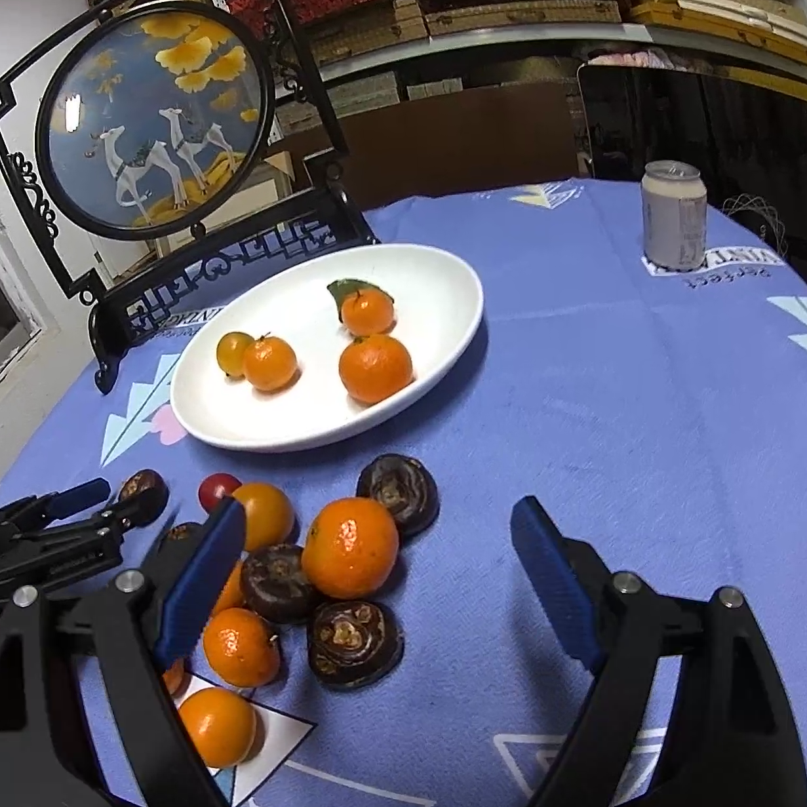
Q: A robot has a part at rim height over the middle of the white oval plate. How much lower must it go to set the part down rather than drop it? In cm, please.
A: 3
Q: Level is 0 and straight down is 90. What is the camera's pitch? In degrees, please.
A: 43
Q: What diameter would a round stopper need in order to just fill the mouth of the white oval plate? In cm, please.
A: 25
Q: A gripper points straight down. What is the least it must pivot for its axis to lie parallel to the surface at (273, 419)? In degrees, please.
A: 88
